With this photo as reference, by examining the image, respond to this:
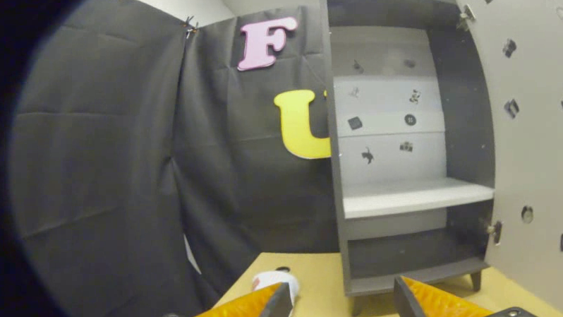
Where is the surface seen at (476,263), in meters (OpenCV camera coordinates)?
(0.450, 0.294, 0.332)

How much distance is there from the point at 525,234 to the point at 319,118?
78.7cm

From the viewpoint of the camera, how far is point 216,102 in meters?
0.96

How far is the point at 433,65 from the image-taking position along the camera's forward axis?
0.58 metres

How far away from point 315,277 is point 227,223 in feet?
1.54

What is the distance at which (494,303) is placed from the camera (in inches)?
9.86

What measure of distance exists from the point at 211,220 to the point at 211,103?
1.912 feet

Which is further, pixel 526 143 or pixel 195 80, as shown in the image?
pixel 195 80

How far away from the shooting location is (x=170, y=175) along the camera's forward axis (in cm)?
93.1

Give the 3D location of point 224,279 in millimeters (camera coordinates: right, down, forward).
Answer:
(-330, 671, 968)

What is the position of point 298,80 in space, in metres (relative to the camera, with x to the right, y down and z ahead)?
(0.054, -0.368, 0.886)

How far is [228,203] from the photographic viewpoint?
0.94m

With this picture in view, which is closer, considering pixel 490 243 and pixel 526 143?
pixel 526 143

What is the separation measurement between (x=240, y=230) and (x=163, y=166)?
46.8cm

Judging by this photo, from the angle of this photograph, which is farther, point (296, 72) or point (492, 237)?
point (296, 72)

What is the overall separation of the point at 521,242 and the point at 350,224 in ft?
1.68

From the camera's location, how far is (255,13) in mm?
959

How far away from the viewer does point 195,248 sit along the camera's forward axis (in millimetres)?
965

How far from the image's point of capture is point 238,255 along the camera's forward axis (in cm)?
94.6

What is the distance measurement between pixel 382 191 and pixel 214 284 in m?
1.00

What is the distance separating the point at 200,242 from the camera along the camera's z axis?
959 mm

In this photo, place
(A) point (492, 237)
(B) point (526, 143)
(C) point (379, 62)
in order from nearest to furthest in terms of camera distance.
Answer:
(B) point (526, 143) < (A) point (492, 237) < (C) point (379, 62)

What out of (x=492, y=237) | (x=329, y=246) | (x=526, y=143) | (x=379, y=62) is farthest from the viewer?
(x=329, y=246)
